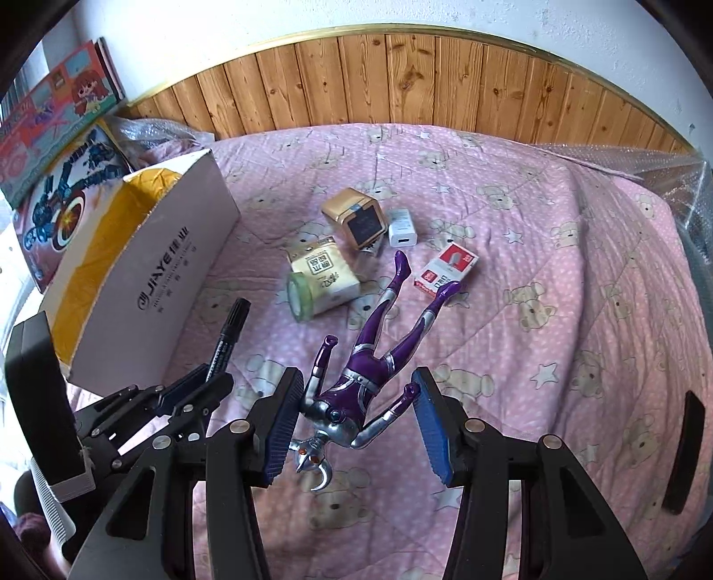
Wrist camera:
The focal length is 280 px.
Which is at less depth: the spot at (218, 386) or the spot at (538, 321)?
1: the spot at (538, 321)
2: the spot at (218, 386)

2: the spot at (218, 386)

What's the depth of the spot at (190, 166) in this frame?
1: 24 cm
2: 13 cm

1: 24 cm

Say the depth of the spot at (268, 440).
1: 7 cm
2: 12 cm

1: 7 cm

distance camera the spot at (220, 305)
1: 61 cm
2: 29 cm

2: 29 cm

